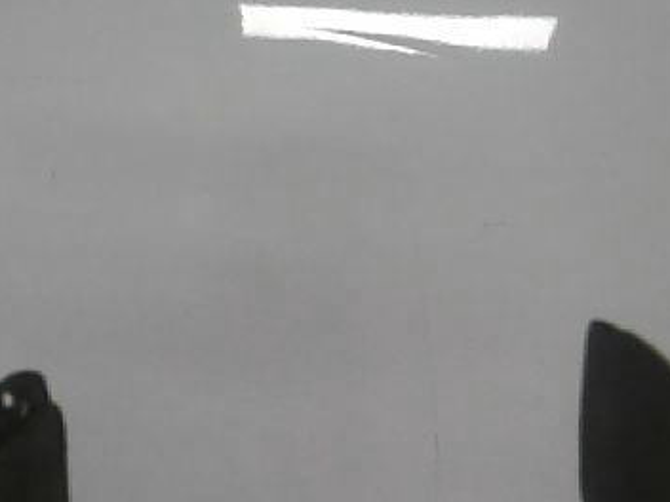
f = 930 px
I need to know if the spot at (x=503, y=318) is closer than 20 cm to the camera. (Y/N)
N
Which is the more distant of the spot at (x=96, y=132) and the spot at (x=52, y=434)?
Looks like the spot at (x=96, y=132).
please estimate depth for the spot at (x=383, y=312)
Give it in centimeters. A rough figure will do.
I'd estimate 40 cm.
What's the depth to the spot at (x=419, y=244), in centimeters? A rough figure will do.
Maybe 39 cm.
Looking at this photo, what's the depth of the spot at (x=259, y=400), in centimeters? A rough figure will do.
It's 40 cm away.
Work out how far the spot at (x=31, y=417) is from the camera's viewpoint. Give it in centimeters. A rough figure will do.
It's 10 cm away.
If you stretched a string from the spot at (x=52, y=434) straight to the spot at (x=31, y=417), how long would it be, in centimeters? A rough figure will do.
Somewhere around 1 cm.
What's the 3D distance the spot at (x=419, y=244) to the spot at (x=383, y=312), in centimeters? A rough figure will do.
Approximately 3 cm.
